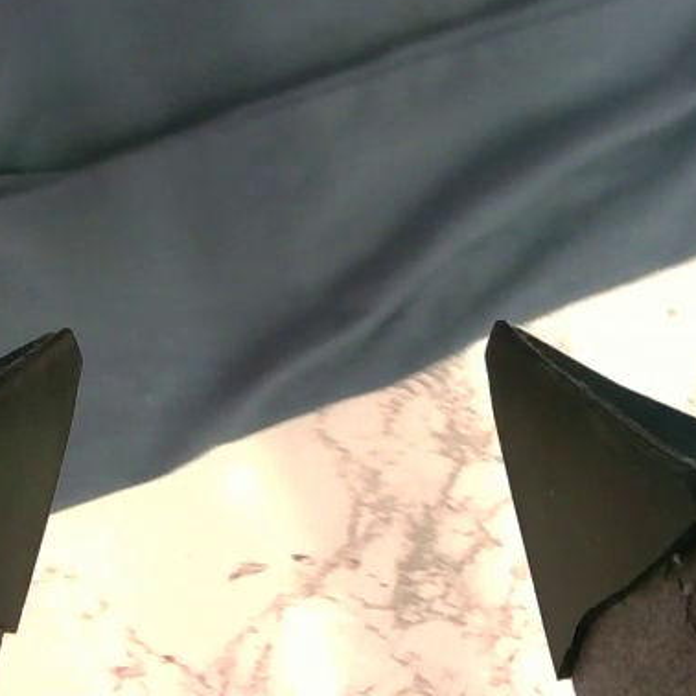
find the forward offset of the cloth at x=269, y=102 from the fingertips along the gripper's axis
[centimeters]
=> Roughly 9.1 centimeters
